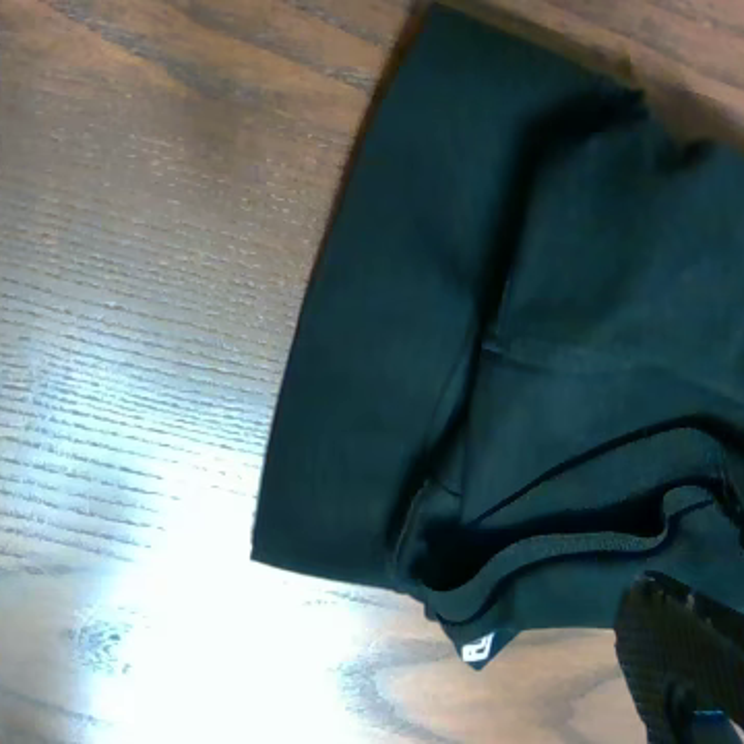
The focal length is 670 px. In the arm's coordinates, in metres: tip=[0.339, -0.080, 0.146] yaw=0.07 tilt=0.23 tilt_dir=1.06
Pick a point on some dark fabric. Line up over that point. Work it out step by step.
Dark fabric: pixel (623, 383)
Where the gripper would land: (246, 353)
Error right in the image ≈ 0.143 m
Error up in the image ≈ -0.011 m
Image right, in the arm's axes = (cos(yaw), sin(yaw)) = (cos(0.07), sin(0.07)) = (0.998, 0.070)
Image up, in the arm's axes = (-sin(yaw), cos(yaw)) = (-0.070, 0.998)
Move = error right × image right + error up × image up = 0.143 × (0.998, 0.070) + (-0.011) × (-0.070, 0.998) = (0.143, -0.001) m
Target = tip + move = (0.339, -0.080) + (0.143, -0.001) = (0.482, -0.081) m
Distance to move = √(0.143² + (-0.001)²) = 0.143 m
Lined up to begin with (within 0.02 m)? 0.143 ≥ 0.02, so no
